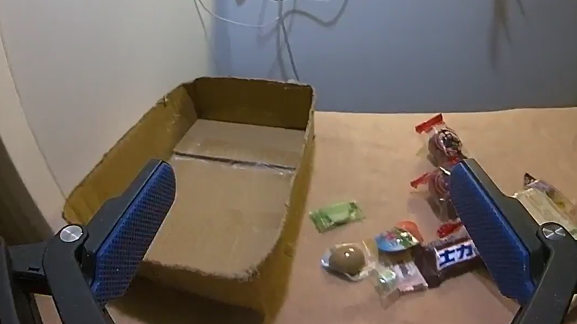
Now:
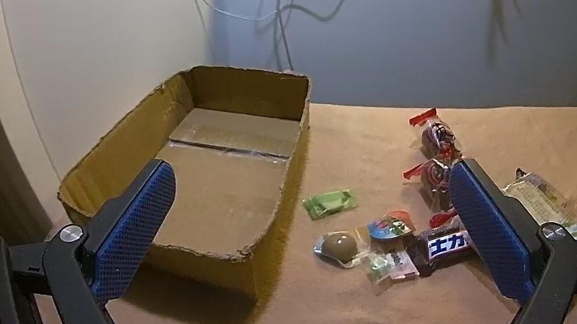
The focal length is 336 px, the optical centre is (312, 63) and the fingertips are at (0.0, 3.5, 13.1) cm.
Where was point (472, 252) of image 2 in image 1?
[480, 261]
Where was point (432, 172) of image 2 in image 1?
[439, 181]
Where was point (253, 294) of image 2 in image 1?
[260, 311]
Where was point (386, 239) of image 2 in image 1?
[393, 251]
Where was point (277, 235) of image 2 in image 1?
[283, 250]
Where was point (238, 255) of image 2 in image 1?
[245, 274]
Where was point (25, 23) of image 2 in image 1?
[23, 41]
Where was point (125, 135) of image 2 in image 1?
[129, 151]
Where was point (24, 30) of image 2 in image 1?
[22, 49]
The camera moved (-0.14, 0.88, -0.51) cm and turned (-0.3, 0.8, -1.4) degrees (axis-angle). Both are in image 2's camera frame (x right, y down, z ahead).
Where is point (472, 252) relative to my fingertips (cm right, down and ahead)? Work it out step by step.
Same point in image 1: (480, 261)
Lens distortion: too large to triangulate
Depth ~ 22.4 cm
Right of the camera ~ 13.4 cm
Down from the camera ~ 15.8 cm
Offset = (right, down, depth) - fingertips = (13.4, 15.8, 22.4) - (0.0, 3.5, 13.1) = (13.4, 12.3, 9.3) cm
Between the fingers? no
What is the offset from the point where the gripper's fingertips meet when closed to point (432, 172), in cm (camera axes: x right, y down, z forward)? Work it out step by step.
Same point in image 1: (439, 181)
Lens distortion: too large to triangulate
Depth ~ 28.5 cm
Right of the camera ~ 11.1 cm
Down from the camera ~ 10.1 cm
Offset = (right, down, depth) - fingertips = (11.1, 10.1, 28.5) - (0.0, 3.5, 13.1) = (11.1, 6.6, 15.4) cm
Between the fingers? no
